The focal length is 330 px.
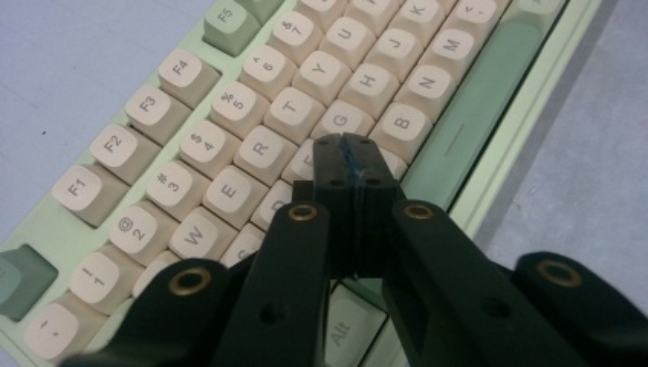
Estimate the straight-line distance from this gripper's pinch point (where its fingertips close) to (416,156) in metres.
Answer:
0.030

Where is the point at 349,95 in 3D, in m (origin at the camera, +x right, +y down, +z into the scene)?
(0.009, -0.033, 0.122)

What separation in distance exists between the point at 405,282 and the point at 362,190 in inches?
0.93

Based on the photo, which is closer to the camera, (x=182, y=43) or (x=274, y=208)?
(x=274, y=208)

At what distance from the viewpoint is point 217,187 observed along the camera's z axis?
11.5cm

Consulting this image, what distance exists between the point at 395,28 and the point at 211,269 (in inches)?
4.49

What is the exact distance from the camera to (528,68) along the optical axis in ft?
0.415

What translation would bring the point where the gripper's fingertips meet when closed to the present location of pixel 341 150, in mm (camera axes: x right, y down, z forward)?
(0, -5, -8)

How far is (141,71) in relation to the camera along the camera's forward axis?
0.598 feet

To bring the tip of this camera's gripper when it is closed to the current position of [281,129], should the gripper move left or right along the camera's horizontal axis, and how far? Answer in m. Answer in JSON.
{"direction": "left", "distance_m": 0.020}

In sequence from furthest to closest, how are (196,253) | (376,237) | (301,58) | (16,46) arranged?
(16,46) → (301,58) → (196,253) → (376,237)

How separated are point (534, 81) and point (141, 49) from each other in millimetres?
198

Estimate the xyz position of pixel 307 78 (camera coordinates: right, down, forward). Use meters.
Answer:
(-0.006, -0.040, 0.125)

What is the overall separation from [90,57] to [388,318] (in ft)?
0.701

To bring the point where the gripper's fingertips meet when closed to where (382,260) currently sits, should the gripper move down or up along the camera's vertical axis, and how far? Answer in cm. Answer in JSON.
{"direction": "down", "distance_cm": 2.5}

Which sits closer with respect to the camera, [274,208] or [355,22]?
[274,208]

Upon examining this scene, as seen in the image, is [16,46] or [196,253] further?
[16,46]

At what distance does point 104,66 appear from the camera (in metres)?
0.187

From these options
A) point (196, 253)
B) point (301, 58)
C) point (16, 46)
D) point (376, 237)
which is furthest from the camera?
point (16, 46)

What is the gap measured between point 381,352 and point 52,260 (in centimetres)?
11.8

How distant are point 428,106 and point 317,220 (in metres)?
0.068

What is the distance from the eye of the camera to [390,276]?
84mm

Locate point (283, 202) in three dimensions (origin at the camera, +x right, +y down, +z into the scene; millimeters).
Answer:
(-14, 6, 111)

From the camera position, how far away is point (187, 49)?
0.463 feet

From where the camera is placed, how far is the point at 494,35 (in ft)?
0.412

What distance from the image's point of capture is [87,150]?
122mm

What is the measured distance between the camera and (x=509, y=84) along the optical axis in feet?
0.381
